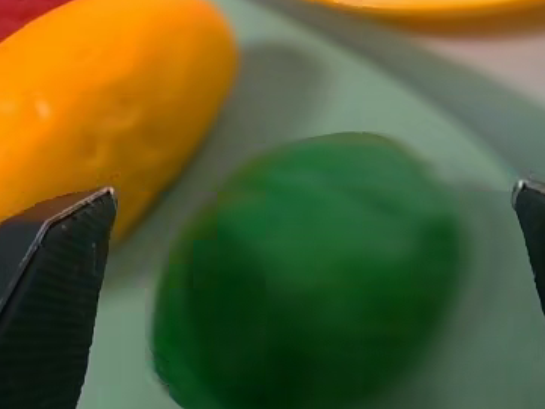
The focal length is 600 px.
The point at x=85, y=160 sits 14 centimeters from the camera.
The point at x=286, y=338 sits 10 centimeters from the camera.
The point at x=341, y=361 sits 11 centimeters from the camera.
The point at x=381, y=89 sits 18 centimeters from the camera.
